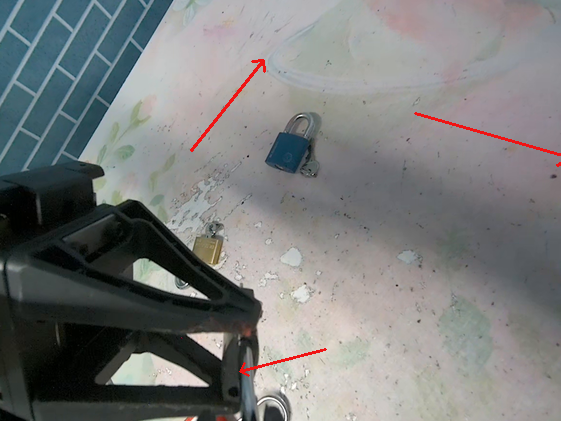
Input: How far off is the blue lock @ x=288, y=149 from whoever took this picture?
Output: Approximately 35.4 cm
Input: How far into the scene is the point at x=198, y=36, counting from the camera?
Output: Approximately 52.7 cm
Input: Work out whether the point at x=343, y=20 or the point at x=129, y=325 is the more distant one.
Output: The point at x=343, y=20
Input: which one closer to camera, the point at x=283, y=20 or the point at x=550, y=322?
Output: The point at x=550, y=322
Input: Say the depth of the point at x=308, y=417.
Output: Approximately 26.5 cm
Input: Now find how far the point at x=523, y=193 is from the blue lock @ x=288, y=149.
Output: Approximately 19.4 cm
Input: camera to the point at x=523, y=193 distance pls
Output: Approximately 26.6 cm
